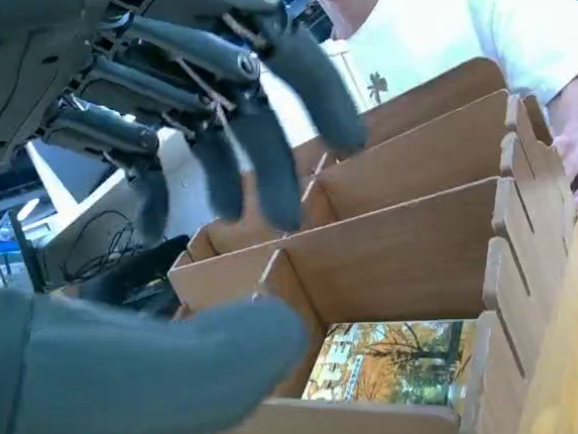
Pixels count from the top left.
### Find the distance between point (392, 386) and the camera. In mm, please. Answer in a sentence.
The distance from the camera to point (392, 386) is 139 millimeters.

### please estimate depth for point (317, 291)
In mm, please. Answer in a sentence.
The camera's distance to point (317, 291) comes out to 190 millimeters.

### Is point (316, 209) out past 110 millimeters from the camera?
Yes.

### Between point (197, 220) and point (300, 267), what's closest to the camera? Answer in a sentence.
Depth-wise, of point (197, 220) and point (300, 267), the nearer is point (300, 267).

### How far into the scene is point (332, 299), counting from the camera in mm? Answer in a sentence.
From the lens, point (332, 299) is about 188 millimeters away.

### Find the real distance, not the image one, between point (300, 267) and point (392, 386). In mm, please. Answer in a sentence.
A string stretched from point (300, 267) to point (392, 386) would measure 67 millimeters.

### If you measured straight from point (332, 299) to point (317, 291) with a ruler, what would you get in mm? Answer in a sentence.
Point (332, 299) and point (317, 291) are 7 millimeters apart.

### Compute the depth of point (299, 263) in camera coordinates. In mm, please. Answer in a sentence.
From where the picture was taken, point (299, 263) is about 191 millimeters away.

